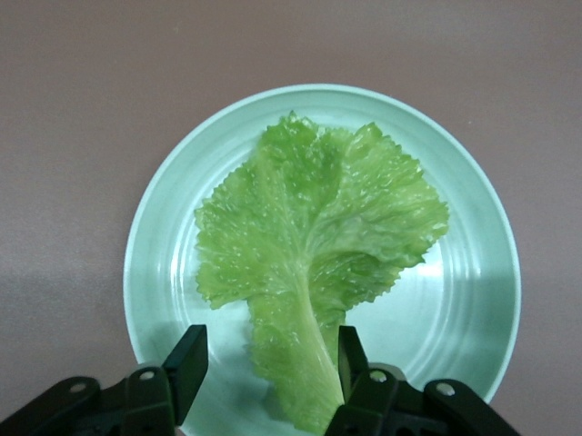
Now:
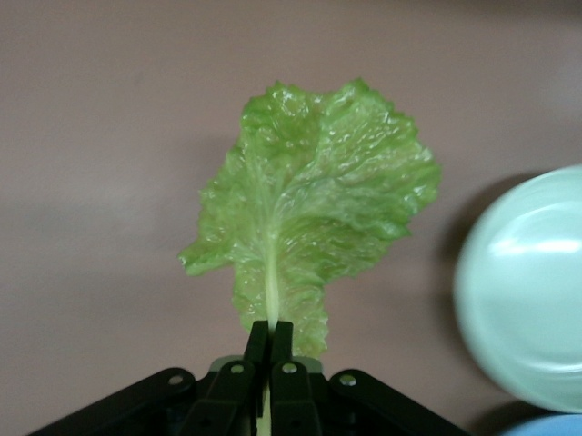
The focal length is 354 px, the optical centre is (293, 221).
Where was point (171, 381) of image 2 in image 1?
on the gripper
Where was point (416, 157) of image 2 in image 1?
moved
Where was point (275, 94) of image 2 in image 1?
moved
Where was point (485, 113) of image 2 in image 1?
[191, 35]
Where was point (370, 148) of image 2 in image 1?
moved
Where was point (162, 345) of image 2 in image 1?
out of view
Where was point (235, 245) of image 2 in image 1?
moved
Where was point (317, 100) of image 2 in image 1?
moved
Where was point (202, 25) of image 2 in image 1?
out of view
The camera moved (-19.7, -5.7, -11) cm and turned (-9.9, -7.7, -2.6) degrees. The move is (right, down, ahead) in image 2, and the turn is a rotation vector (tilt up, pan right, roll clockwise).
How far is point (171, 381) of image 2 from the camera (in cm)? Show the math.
Same point in image 1: it moves with the camera, so can't triangulate
Estimated depth ≈ 10.8 cm
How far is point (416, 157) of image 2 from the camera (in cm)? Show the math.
Same point in image 1: it moved, so can't triangulate
Estimated depth ≈ 16.3 cm
